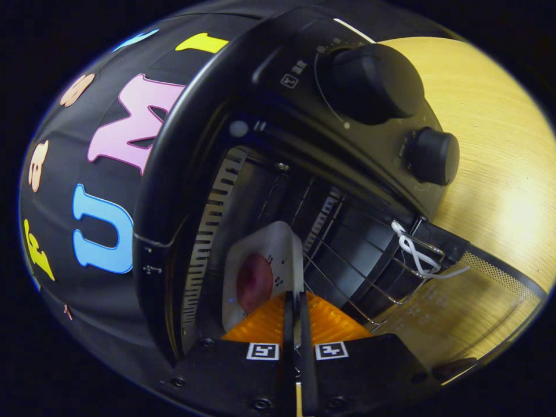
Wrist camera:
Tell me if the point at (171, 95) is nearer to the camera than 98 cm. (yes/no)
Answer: Yes.
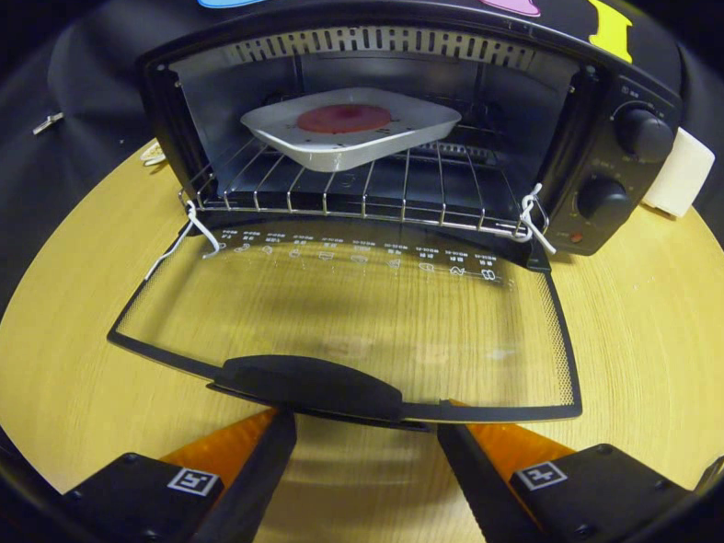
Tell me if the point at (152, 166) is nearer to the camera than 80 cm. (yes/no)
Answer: Yes.
